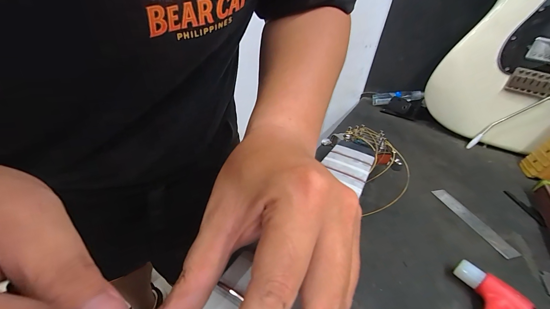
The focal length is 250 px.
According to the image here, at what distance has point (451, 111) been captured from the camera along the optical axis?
0.575m

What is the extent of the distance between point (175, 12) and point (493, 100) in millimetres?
636

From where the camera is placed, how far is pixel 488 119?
52.7 centimetres

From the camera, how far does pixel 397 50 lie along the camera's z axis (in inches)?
24.71

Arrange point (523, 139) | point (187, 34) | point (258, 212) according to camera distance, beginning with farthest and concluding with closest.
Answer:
1. point (523, 139)
2. point (187, 34)
3. point (258, 212)

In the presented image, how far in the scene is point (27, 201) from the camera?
0.097 m

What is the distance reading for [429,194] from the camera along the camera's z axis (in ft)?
1.281

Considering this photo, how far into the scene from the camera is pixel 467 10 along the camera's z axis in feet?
1.608

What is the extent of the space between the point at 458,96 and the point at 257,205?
631 mm

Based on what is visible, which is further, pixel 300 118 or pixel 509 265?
pixel 509 265

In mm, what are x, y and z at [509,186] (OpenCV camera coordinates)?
(401, 55, 424)

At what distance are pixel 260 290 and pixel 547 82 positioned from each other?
2.106 feet

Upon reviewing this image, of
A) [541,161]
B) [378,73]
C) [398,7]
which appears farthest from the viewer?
[378,73]

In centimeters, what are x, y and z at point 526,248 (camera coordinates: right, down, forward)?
(31.7, 11.8, 31.2)

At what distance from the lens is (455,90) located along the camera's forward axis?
0.554m

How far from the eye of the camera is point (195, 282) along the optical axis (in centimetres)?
11.3

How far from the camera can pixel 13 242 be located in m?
0.088

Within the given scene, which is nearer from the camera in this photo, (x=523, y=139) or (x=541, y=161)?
(x=541, y=161)

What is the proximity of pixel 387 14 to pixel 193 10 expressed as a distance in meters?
0.640

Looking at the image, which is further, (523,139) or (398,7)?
(398,7)

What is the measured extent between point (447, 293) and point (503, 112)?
44.6 centimetres

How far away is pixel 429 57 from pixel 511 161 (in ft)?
0.896

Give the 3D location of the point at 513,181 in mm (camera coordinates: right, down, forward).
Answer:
(421, 48, 437)
